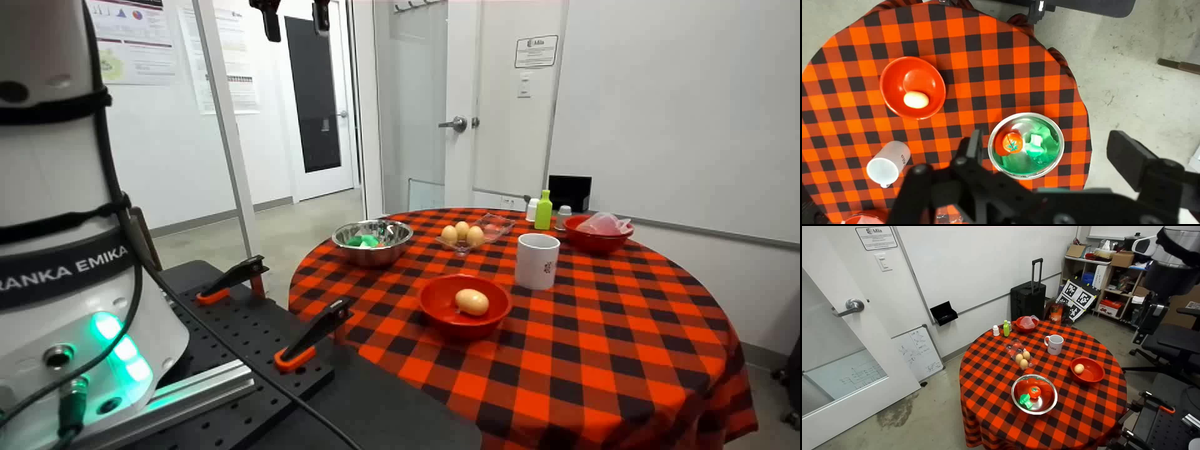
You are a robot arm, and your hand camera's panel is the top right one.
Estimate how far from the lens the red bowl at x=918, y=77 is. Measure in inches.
Roughly 24.1 inches.

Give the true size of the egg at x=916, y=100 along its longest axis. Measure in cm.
About 6.3 centimetres.

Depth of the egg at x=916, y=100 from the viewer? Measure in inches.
Depth: 23.1 inches.

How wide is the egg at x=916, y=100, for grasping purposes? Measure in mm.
Roughly 44 millimetres.

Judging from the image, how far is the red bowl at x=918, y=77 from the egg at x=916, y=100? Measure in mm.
It's about 67 millimetres.

